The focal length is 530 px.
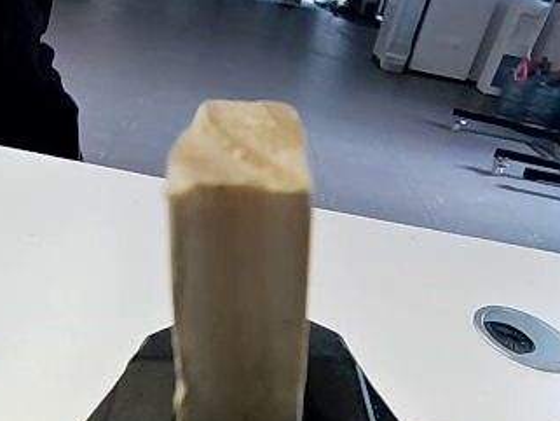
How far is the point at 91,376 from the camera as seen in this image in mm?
216

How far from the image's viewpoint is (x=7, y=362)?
0.699 ft

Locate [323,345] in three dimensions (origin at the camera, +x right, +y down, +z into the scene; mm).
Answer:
(6, 19, 72)

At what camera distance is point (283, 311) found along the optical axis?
0.155 feet

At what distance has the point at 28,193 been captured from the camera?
1.134ft

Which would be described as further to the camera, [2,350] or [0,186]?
[0,186]

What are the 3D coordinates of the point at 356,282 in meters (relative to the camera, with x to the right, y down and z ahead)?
(0.048, 0.046, 0.334)

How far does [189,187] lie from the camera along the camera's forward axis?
0.144 ft

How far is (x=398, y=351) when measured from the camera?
11.01 inches

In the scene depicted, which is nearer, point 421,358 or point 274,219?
point 274,219

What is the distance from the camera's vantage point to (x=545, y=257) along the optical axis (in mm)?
434

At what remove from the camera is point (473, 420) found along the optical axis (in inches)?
9.59

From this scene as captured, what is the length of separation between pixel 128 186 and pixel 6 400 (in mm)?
211

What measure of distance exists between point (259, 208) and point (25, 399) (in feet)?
0.647

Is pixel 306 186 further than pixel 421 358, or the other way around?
pixel 421 358

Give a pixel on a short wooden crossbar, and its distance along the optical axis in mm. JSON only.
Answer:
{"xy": [239, 268], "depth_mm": 45}

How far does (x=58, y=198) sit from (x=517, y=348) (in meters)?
0.300

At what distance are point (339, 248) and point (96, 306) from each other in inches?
6.93
